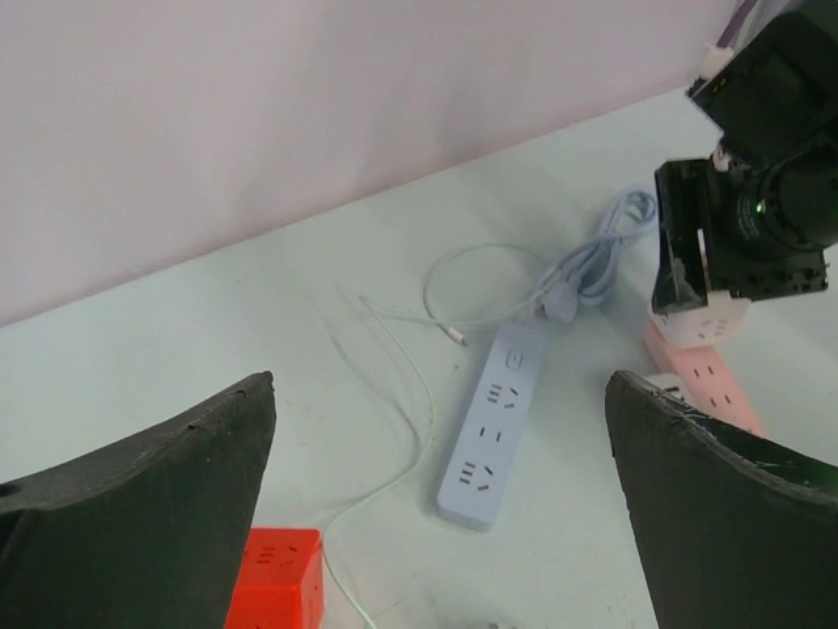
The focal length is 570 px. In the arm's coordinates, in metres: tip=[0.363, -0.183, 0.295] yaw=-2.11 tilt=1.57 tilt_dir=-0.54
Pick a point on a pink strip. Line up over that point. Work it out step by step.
Pink strip: at (705, 383)
Spot straight below the gripper: (448, 627)
Gap right in the picture ≈ 0.209 m
Gap up in the picture ≈ 0.171 m
Picture right, in the arm's axes = (cos(yaw), sin(yaw)) = (cos(-2.11), sin(-2.11)) = (-0.513, -0.858)
Picture up, in the arm's axes = (-sin(yaw), cos(yaw)) = (0.858, -0.513)
Move = gap right × picture right + gap up × picture up = 0.209 × (-0.513, -0.858) + 0.171 × (0.858, -0.513) = (0.040, -0.267) m
Target = tip + move = (0.363, -0.183) + (0.040, -0.267) = (0.403, -0.450) m
Length of the move = √(0.040² + (-0.267)²) = 0.270 m
Already lined up (within 0.02 m)? 0.270 ≥ 0.02, so no
